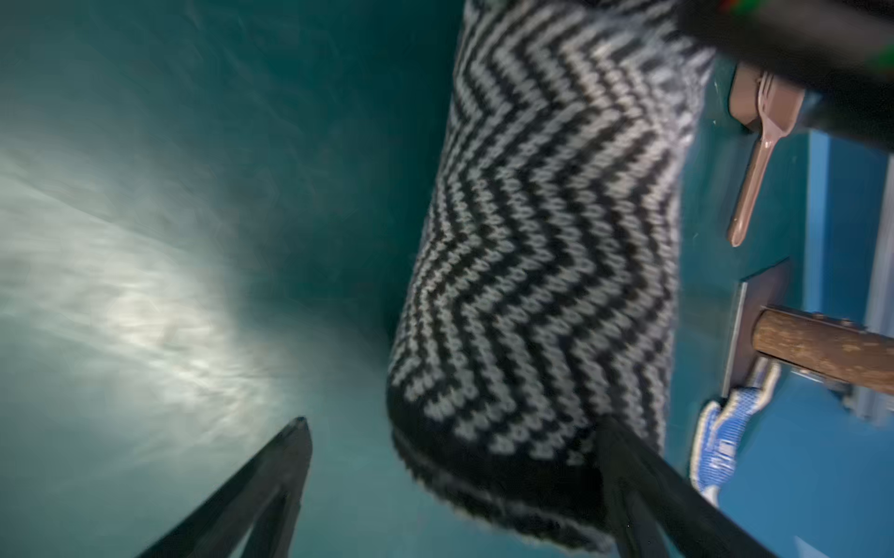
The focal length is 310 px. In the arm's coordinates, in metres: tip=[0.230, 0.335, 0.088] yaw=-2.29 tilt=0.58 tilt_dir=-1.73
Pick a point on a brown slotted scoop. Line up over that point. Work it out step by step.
Brown slotted scoop: pixel (780, 97)
Spot straight below the gripper: (447, 446)
Error right in the image ~ 0.355 m
Error up in the image ~ 0.159 m
Image right, in the arm's axes = (cos(yaw), sin(yaw)) = (cos(-2.29), sin(-2.29)) = (-0.659, -0.752)
Image up, in the arm's axes = (-sin(yaw), cos(yaw)) = (0.752, -0.659)
Move = error right * image right + error up * image up = 0.355 * (-0.659, -0.752) + 0.159 * (0.752, -0.659) = (-0.114, -0.372) m
New position = tip + move = (0.230, 0.335) + (-0.114, -0.372) = (0.116, -0.037) m
Length of the move = sqrt((-0.114)**2 + (-0.372)**2) = 0.389 m
Lined up before moving (within 0.02 m)? 0.389 >= 0.02, so no
